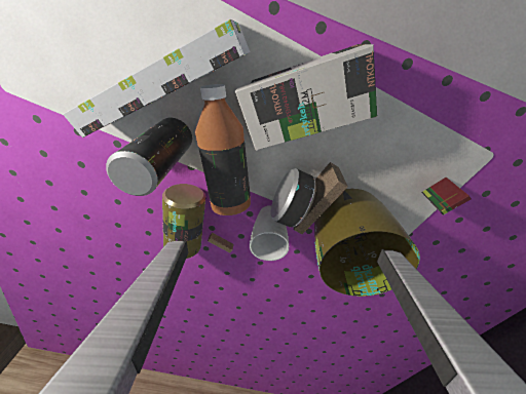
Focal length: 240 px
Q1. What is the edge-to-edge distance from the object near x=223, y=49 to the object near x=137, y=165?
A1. 0.025 m

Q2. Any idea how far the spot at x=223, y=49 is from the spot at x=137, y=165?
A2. 0.147 m

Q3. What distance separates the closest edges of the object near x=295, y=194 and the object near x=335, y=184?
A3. 0.006 m

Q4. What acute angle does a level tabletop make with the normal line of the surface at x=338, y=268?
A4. 3 deg

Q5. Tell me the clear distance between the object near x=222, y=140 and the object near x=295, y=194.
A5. 0.034 m

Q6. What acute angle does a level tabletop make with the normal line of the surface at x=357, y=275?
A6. 2 deg

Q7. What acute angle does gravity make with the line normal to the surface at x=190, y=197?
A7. 90 deg

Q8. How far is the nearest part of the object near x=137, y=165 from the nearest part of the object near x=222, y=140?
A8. 0.018 m

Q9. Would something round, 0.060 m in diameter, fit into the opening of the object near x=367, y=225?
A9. yes

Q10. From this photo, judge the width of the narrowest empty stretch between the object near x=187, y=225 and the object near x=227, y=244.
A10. 0.012 m

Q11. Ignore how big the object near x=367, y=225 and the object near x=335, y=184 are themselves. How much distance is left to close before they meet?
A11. 0.011 m

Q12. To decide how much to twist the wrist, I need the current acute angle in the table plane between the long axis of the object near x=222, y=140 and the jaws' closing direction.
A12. 84 deg

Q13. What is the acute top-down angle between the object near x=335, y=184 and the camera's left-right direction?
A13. 59 deg

